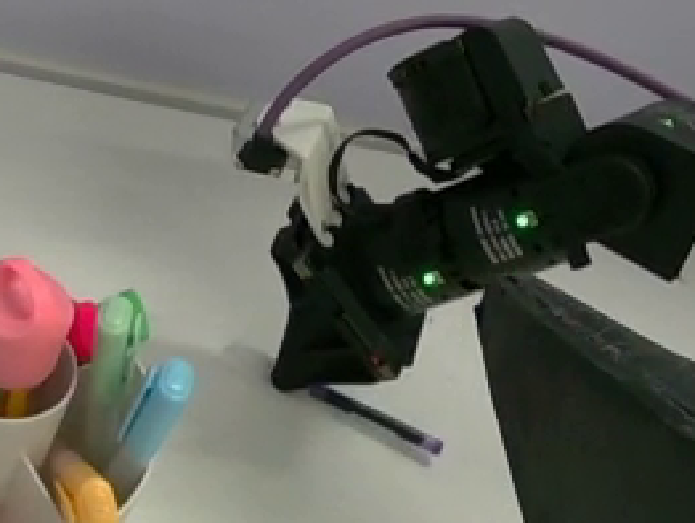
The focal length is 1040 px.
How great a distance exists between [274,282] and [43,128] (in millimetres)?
193

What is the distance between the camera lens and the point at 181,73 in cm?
82.8

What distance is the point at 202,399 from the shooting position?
1.941ft

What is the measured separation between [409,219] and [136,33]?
1.195ft

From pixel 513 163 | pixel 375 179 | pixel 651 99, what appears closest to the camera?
pixel 513 163

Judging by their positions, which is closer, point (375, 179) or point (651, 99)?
point (375, 179)

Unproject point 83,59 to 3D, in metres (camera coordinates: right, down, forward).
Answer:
(-0.209, -0.159, 0.796)

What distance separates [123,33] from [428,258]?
1.259 feet

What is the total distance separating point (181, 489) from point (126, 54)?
39.4 cm

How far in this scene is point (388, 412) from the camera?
2.148 feet

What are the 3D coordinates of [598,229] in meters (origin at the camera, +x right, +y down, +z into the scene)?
(0.108, -0.015, 0.474)

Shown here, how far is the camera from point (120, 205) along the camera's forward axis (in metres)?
0.68

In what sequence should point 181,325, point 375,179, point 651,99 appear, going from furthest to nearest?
1. point 651,99
2. point 375,179
3. point 181,325

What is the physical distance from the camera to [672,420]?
96 millimetres

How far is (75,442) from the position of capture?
16.78 inches

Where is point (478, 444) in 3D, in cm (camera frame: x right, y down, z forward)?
(7.9, 11.2, 67.1)

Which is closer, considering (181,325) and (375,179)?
(181,325)

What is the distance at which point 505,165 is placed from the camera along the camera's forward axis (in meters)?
0.50

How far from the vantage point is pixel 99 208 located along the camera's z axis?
66.6cm

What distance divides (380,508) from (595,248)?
397 millimetres

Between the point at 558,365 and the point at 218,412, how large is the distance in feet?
1.58

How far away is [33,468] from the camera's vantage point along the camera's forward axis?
0.41 metres
